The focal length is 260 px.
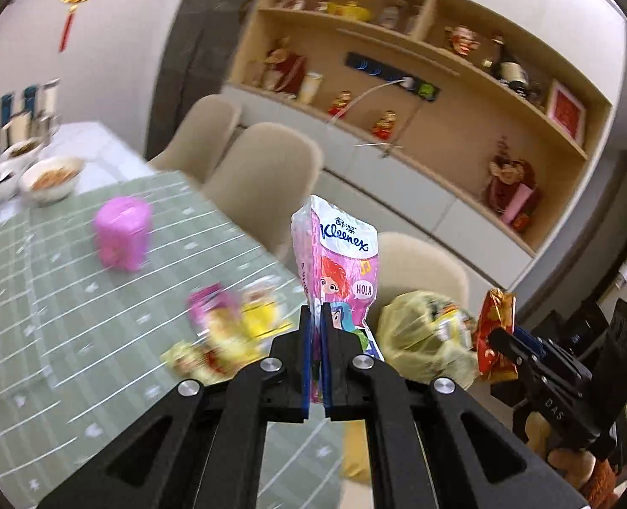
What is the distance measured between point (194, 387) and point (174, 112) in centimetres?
188.9

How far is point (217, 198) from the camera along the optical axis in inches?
40.51

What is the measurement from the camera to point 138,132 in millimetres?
1578

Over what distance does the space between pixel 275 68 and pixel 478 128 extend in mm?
1119

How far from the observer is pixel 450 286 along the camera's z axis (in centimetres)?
56.2

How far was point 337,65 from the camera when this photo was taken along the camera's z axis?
42.95 inches

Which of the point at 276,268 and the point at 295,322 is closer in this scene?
the point at 295,322

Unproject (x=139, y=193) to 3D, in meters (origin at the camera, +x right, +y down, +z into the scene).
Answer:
(-0.392, -0.136, 0.482)

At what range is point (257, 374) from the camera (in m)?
0.07

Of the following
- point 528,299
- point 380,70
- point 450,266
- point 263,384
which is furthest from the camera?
point 528,299

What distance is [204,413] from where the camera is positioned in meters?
0.06

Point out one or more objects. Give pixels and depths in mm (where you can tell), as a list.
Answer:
- wall shelf (442, 87): 912 mm
- yellow trash bag (425, 337): 420 mm
- green checked table (60, 320)
- pink Kleenex tissue pack (340, 265): 142 mm
- pink box (122, 239): 291 mm

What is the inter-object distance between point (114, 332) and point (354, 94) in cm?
133.9

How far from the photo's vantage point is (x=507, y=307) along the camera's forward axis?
189 mm

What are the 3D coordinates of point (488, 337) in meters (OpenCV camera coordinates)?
(0.154, 0.074, 0.183)

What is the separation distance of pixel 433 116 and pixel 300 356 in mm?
1267

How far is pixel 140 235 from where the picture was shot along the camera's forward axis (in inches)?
12.28

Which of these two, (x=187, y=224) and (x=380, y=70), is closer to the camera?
(x=187, y=224)
